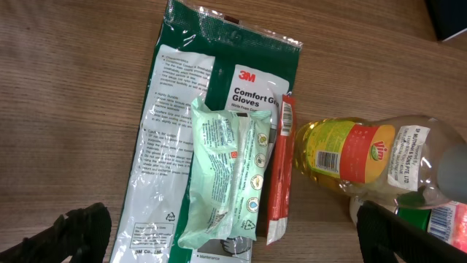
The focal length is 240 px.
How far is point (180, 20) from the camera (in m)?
0.21
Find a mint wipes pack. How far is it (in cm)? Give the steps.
Position in the image: (230, 132)
Opposite edges: (218, 238), (231, 111)
Apparent span = √((231 − 218)² + (238 − 111)²) = 128 px
Physical span ≈ 10.7 cm
Distance = focal length × physical span ÷ apparent span = 240 × 10.7 ÷ 128 = 20.1 cm
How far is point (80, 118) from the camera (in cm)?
20.7
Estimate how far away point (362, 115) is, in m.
0.28
